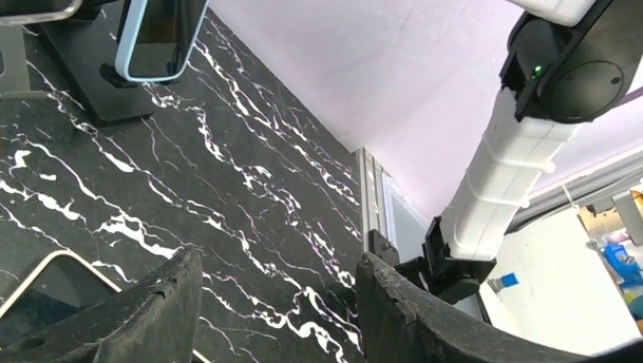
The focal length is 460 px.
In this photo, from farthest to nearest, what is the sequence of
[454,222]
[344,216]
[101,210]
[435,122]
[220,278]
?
[435,122]
[344,216]
[454,222]
[220,278]
[101,210]

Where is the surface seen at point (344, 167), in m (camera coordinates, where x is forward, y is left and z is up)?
(0.731, -0.035, 0.022)

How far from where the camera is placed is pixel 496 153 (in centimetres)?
44.2

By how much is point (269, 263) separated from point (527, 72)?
0.935 feet

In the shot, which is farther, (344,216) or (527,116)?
(344,216)

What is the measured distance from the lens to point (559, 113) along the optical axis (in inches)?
15.08

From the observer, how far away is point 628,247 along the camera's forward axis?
2610 millimetres

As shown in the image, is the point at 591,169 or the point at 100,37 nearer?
the point at 100,37

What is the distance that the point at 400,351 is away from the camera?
0.091m

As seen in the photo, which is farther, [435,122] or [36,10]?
[435,122]

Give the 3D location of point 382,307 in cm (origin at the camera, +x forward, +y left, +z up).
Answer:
(10.6, -1.4, -2.9)

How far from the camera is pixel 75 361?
0.187 feet

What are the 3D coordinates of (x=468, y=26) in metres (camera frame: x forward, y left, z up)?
(0.677, -0.207, 0.219)

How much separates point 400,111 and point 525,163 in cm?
35.3

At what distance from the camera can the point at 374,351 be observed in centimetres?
11.5

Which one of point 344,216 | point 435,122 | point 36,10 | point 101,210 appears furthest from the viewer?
point 435,122

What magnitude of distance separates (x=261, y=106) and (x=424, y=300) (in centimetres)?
52.9

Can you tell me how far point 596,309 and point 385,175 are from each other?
198.5 cm

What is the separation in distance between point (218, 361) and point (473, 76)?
58.5 cm

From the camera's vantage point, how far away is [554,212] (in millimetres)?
868

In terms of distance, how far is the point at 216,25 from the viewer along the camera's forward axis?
61.4cm

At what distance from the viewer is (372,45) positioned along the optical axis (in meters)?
0.693

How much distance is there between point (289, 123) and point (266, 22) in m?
0.154
